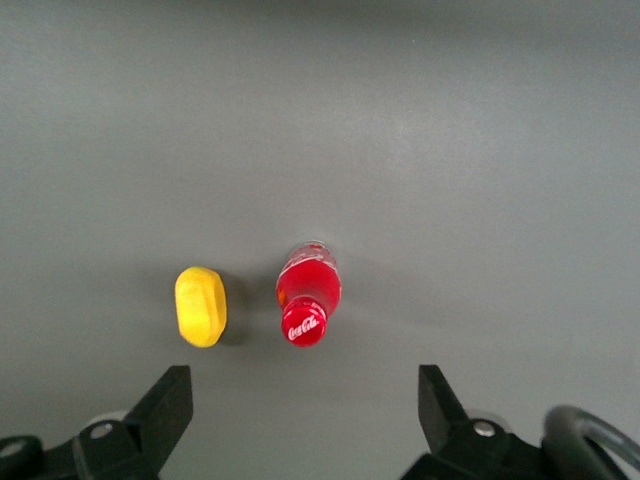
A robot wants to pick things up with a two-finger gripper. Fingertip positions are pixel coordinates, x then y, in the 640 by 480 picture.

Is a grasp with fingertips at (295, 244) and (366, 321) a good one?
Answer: No

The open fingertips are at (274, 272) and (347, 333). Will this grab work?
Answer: Yes

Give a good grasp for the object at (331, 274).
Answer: [[270, 294], [345, 300]]

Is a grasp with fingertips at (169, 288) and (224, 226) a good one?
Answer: No

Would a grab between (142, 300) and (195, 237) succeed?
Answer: No

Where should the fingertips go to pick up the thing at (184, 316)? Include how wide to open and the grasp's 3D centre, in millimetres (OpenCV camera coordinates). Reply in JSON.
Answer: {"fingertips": [[166, 305], [244, 299]], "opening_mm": 81, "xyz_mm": [-122, 64, 394]}

